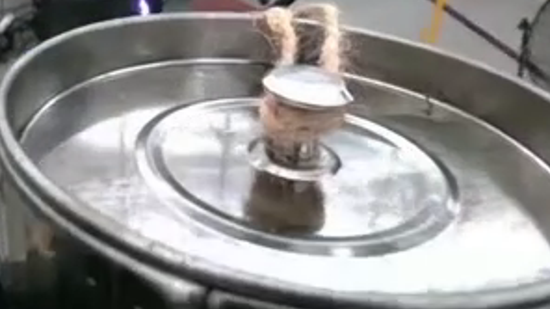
Which one is closer to the lens, the squat silvery candle stick holder at (318,177) or pixel (355,2), in this image?
Options: pixel (355,2) | the squat silvery candle stick holder at (318,177)
the squat silvery candle stick holder at (318,177)
Depth to pixel (255,45), please.
Options: 0.078 m | 0.122 m
0.122 m
Pixel (519,267) is how far from the camera?
Options: 0.011 m | 0.021 m | 0.043 m | 0.085 m
0.085 m
Need depth of pixel (10,181) from the camera.
Options: 0.103 m | 0.069 m
0.069 m
